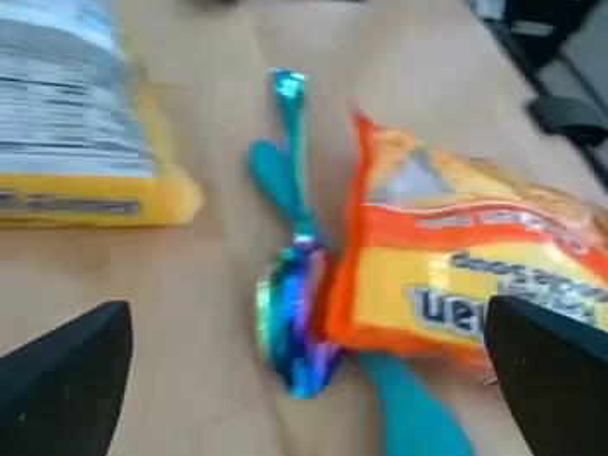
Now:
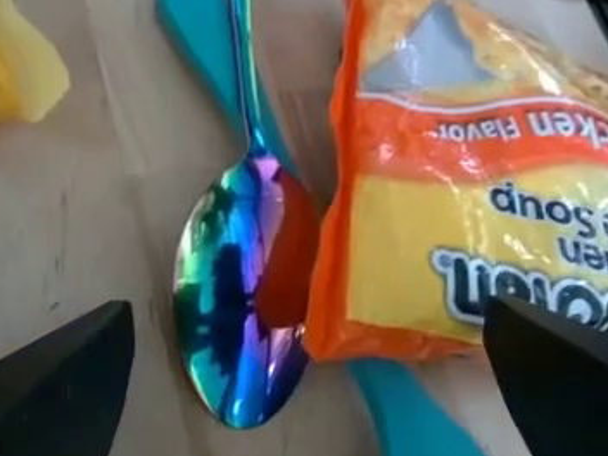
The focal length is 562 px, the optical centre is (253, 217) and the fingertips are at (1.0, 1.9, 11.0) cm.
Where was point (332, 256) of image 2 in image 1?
[344, 290]
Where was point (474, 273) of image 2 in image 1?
[434, 300]
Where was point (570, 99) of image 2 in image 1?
[512, 202]
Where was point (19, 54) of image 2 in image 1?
[180, 190]
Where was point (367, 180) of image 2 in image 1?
[366, 250]
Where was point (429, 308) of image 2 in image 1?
[405, 317]
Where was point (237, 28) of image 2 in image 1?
[292, 172]
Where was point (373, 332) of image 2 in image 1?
[370, 329]
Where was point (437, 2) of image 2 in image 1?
[416, 150]
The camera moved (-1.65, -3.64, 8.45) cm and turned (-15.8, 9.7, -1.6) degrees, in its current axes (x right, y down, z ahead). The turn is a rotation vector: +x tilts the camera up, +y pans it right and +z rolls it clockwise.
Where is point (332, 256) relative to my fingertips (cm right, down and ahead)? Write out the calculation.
Match in image 1: (344, 290)
Lens distortion: small
With the camera's turn undone = (344, 290) rotated by (15.8, -9.7, 1.6) degrees = (248, 135)
Disparity in y = 135 - 256 = -121 px
Pixels from centre = 135 - 217 = -82 px
Depth = (focal length * move down - pixels from centre * move ahead) / disparity = (562 * (-3.64) - (-82) * 8.45) / (-121) = (-2045.68 - (-692.9)) / (-121) = -1352.78 / (-121) = 11.2 cm
Right of the camera = (x - centre x) * depth / focal length = (332 - 253) * 11.2 / 562 = 1.6 cm
Down from the camera = (y - centre y) * depth / focal length = (256 - 217) * 11.2 / 562 = 0.8 cm
Offset = (right, down, depth) - fingertips = (1.6, 0.8, 11.2) - (1.0, 1.9, 11.0) = (0.6, -1.1, 0.2) cm
Would closing now pinch that exact spot? maybe
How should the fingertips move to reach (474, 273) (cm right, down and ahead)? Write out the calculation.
Match in image 1: (434, 300)
Lens distortion: small
With the camera's turn undone = (434, 300) rotated by (15.8, -9.7, 1.6) degrees = (332, 147)
Disparity in x = 332 - 474 = -142 px
Pixels from centre = 332 - 253 = 79 px
Depth = (focal length * move right - pixels from centre * move ahead) / disparity = (562 * (-1.65) - 79 * 8.45) / (-142) = (-927.3 - 667.55) / (-142) = -1594.85 / (-142) = 11.2 cm
Right of the camera = (x - centre x) * depth / focal length = (474 - 253) * 11.2 / 562 = 4.4 cm
Down from the camera = (y - centre y) * depth / focal length = (273 - 217) * 11.2 / 562 = 1.1 cm
Offset = (right, down, depth) - fingertips = (4.4, 1.1, 11.2) - (1.0, 1.9, 11.0) = (3.4, -0.8, 0.2) cm
Would closing now pinch that exact spot? maybe
